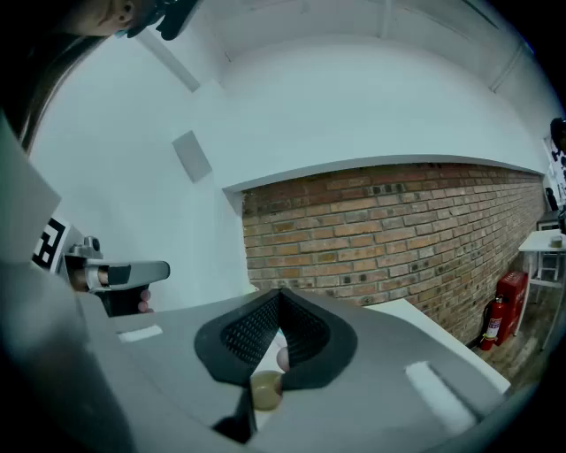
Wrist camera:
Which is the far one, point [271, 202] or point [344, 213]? point [271, 202]
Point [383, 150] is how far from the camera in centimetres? about 43.5cm
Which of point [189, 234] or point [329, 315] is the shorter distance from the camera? point [329, 315]
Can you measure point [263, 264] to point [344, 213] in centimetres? about 47.9cm
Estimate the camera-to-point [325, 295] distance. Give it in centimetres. about 58.3cm
